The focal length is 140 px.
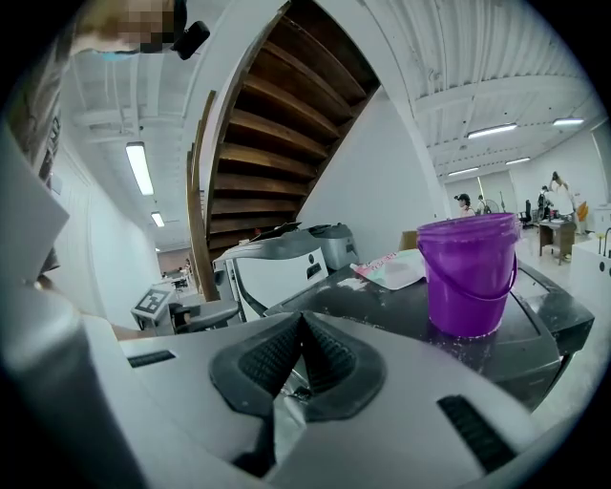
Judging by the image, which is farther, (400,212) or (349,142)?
(349,142)

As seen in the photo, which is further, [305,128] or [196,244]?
[196,244]

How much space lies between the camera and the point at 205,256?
4.485ft

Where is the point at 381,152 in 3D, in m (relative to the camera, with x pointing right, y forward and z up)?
(0.745, 1.185, 0.891)

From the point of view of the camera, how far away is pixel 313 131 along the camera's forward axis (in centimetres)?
122.6

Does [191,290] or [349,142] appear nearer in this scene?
[349,142]

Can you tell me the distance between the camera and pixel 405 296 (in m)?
0.298

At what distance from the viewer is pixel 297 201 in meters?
1.991

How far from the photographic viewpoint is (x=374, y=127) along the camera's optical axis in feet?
3.786

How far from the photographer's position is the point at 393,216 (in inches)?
48.43

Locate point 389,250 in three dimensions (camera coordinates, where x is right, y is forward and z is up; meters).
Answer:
(0.828, 1.295, -0.076)

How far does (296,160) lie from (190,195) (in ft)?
4.051

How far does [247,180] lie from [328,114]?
3.515 feet

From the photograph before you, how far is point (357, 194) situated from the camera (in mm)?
1417

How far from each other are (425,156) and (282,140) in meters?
1.609

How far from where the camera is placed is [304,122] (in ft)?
3.569

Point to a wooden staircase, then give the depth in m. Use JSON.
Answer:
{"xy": [278, 116], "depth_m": 0.960}

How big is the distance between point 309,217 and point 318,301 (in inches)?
61.66
